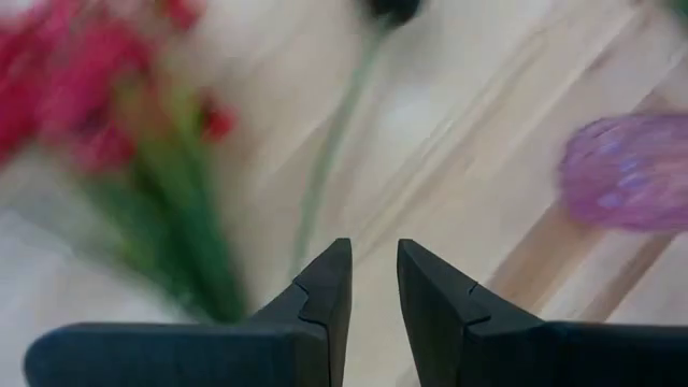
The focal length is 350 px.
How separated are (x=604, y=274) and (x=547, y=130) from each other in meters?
0.105

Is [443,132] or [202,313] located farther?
[443,132]

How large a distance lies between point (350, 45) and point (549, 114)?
0.126 meters

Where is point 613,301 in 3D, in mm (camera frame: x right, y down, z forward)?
(178, 70, 229)

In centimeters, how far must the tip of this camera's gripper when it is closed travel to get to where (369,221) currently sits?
8.4

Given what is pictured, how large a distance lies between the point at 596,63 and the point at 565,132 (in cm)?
4.7

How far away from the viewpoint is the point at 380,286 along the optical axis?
198mm

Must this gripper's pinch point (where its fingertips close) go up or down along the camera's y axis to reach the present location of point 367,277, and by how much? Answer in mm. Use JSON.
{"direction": "down", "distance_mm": 27}

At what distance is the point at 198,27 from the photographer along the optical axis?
0.170m

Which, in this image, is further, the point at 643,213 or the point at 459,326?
the point at 643,213

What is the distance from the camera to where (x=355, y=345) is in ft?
0.650

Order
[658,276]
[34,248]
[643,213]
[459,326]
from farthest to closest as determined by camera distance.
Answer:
[658,276] → [643,213] → [34,248] → [459,326]

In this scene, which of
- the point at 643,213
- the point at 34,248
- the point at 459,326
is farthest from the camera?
the point at 643,213

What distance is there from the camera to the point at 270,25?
17.6cm

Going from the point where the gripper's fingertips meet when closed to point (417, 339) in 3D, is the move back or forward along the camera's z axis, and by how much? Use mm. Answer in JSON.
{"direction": "back", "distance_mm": 26}

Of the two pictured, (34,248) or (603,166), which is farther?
(603,166)

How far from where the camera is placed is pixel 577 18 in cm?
20.6

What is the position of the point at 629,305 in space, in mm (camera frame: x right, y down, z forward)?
(191, 74, 232)

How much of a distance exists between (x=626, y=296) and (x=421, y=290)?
23.3cm

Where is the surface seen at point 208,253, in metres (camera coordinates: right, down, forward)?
(-0.068, 0.028, 0.171)

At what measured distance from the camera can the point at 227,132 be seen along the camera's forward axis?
6.94 inches

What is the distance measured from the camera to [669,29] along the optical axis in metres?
0.219

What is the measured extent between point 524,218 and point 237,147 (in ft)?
0.564

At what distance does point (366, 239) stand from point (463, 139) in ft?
0.263

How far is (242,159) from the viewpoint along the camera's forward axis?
0.586ft

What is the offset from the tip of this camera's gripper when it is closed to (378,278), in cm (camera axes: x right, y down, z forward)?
(0.8, 2.8, 8.8)

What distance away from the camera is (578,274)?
0.730 feet
